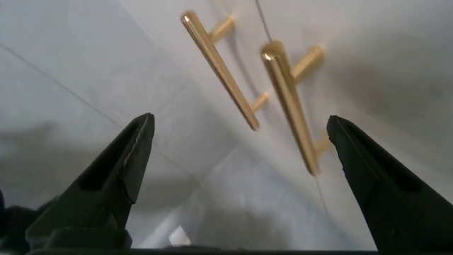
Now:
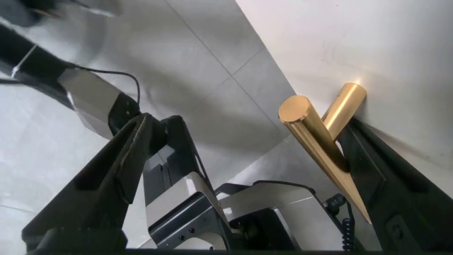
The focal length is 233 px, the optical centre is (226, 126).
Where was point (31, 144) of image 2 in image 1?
out of view
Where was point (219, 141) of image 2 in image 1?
hidden
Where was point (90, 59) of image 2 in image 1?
out of view
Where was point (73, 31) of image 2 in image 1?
out of view
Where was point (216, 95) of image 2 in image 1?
hidden
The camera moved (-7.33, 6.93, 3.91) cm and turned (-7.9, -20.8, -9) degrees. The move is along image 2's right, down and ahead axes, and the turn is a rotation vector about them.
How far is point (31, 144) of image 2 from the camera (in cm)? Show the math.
Same point in image 1: out of view, so can't triangulate
Estimated depth ≈ 59.5 cm
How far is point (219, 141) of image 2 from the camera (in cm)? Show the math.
Same point in image 1: hidden, so can't triangulate
Estimated depth ≈ 81.9 cm
